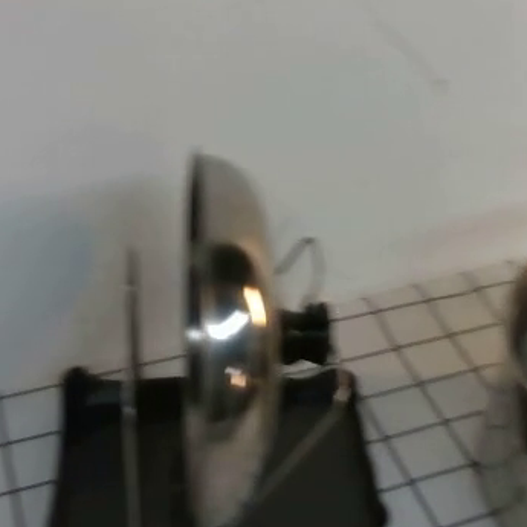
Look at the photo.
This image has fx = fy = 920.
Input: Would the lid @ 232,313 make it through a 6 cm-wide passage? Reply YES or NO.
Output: YES
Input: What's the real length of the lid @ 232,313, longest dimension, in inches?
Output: 7.2 in, roughly.
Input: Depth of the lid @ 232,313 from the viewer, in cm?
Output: 39.9 cm, roughly.
